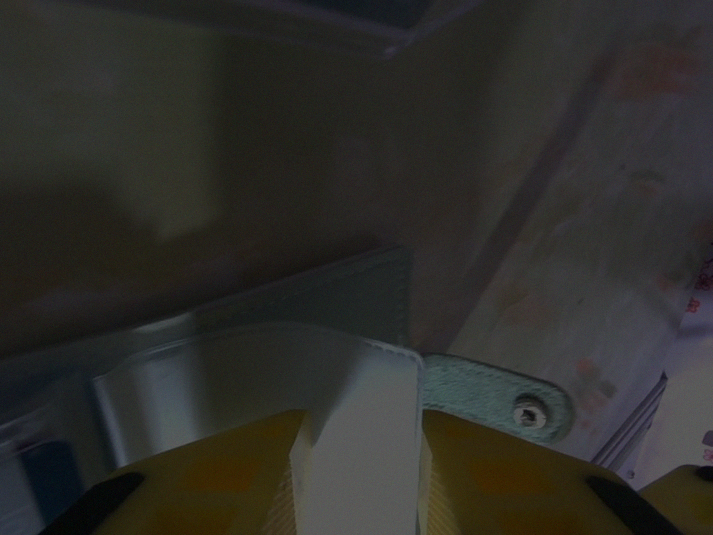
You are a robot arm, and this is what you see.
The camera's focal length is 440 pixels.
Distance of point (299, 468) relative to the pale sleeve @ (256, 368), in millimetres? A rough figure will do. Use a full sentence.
The vector from the pale sleeve @ (256, 368) to point (299, 468) has a length of 22 mm.
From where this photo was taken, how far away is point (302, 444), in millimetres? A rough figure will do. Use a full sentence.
The scene depth at point (302, 444) is 85 mm.
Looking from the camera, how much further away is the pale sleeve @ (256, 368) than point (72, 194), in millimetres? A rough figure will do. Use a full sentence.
Behind point (72, 194), at a greater camera distance, sits the pale sleeve @ (256, 368), by 27 mm.
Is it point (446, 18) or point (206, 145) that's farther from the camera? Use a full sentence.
Comparing point (446, 18) with point (206, 145), the object at greater depth is point (446, 18).
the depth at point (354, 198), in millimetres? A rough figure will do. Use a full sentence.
Measured from the camera, point (354, 198) is 103 mm away.
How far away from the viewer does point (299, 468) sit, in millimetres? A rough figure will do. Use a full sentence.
In camera coordinates, point (299, 468) has a depth of 84 mm.
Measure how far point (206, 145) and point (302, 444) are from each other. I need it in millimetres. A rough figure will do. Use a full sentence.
The distance from point (206, 145) to point (302, 444) is 59 mm.
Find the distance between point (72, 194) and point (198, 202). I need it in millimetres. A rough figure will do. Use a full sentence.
Point (72, 194) and point (198, 202) are 20 mm apart.
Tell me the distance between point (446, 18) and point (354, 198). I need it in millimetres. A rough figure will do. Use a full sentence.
The distance separating point (446, 18) and point (354, 198) is roughly 49 mm.
